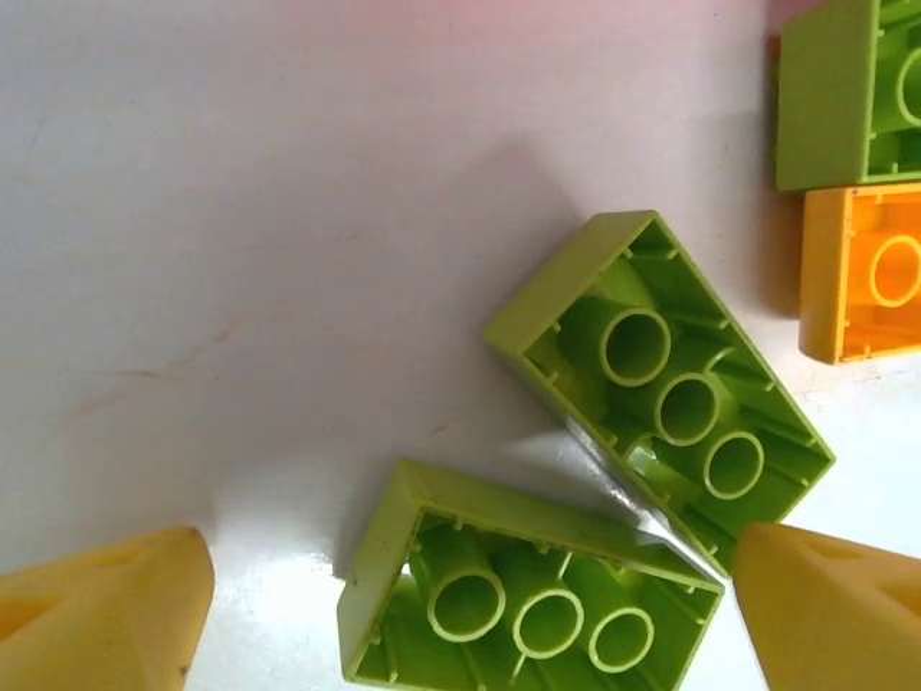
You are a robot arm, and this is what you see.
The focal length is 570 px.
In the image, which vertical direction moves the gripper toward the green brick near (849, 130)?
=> up
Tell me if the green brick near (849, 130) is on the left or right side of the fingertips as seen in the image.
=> right
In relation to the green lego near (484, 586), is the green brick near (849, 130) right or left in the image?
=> right
